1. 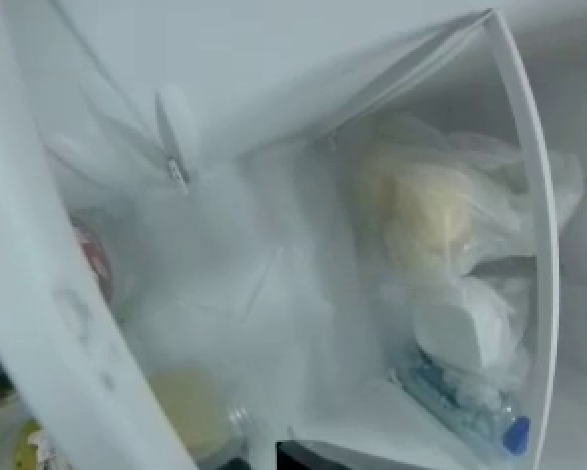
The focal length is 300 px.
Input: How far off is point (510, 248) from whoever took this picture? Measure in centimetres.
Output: 29.1 centimetres
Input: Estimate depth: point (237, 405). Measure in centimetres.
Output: 38.4 centimetres
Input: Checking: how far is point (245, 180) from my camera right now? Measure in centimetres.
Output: 38.7 centimetres
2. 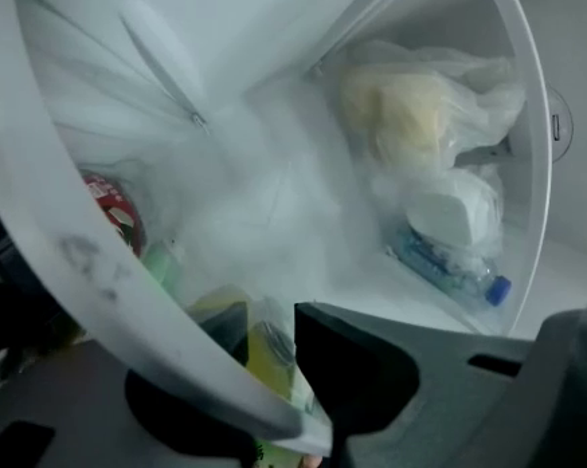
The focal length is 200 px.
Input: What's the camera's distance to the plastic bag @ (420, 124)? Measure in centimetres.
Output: 17.9 centimetres
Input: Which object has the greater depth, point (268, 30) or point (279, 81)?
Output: point (279, 81)
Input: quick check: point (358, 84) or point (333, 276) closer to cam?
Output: point (358, 84)
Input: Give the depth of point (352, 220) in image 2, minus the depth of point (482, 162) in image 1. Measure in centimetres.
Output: 8.9 centimetres
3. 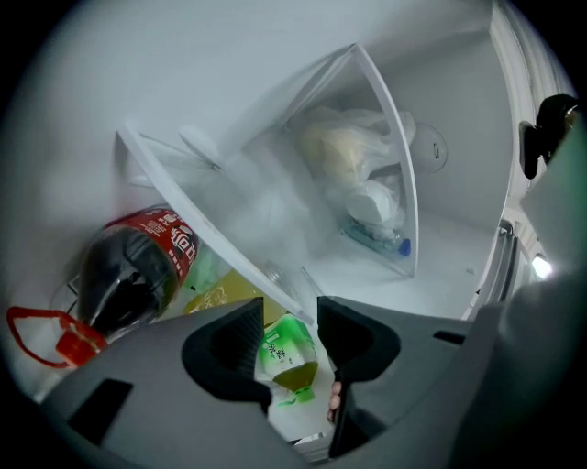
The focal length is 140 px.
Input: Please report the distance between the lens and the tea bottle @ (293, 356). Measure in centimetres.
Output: 18.8 centimetres
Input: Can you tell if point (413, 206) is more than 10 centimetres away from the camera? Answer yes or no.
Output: yes
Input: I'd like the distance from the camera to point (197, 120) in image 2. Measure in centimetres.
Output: 22.7 centimetres
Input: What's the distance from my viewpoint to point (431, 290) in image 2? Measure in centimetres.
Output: 32.0 centimetres
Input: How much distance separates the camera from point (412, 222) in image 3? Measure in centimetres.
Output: 18.0 centimetres
